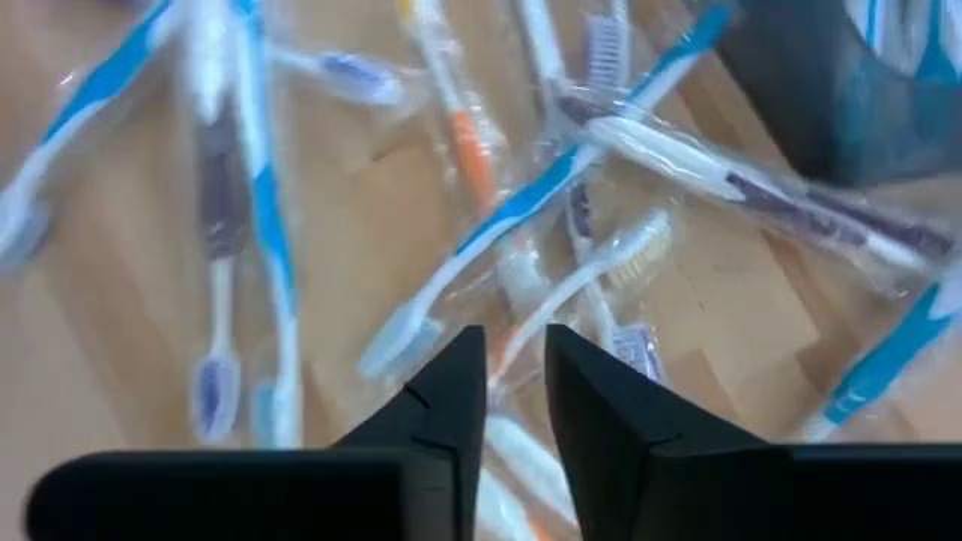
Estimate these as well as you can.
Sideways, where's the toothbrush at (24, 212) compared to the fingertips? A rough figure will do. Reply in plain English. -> Should be 0.18 m left.
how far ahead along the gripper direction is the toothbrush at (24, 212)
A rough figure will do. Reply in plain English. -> Close to 0.08 m.
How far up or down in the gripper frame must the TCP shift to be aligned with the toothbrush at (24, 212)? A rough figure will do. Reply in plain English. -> Jog 0.01 m up.
